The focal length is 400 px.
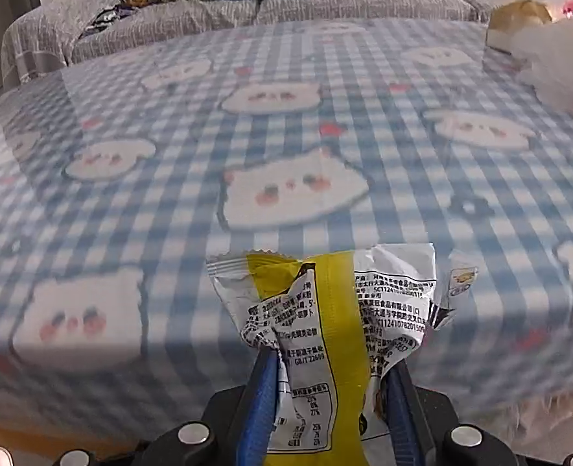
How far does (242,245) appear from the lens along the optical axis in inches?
9.50

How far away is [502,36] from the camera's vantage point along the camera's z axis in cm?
47.3

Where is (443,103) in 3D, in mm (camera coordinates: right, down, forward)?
(151, -130, 357)

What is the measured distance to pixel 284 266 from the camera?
5.36 inches

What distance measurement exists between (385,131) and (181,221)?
18.2 centimetres

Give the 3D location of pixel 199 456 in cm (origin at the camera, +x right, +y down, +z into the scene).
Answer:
(-1.8, 4.4, 7.0)

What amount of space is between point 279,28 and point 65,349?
585mm

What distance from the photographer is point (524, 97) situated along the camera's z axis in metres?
0.367

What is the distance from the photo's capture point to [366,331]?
11.2 cm

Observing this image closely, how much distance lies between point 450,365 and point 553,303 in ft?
0.232

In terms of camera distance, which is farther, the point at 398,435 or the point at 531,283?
the point at 531,283

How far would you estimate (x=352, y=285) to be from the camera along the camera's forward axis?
0.386 ft

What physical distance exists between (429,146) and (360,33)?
34.1 centimetres

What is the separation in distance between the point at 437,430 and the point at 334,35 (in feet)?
1.926

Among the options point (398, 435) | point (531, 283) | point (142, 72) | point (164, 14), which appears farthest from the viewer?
point (164, 14)

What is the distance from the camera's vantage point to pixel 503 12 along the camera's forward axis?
0.457m

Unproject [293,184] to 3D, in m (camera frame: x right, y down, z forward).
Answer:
(0.005, -0.034, 0.279)

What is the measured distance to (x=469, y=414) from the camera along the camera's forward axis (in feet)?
0.914

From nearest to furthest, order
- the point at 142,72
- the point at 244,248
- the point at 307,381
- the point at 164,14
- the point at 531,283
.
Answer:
the point at 307,381
the point at 531,283
the point at 244,248
the point at 142,72
the point at 164,14

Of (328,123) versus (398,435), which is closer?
(398,435)

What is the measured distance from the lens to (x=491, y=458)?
60 millimetres

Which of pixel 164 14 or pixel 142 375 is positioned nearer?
pixel 142 375

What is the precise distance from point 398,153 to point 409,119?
59 mm
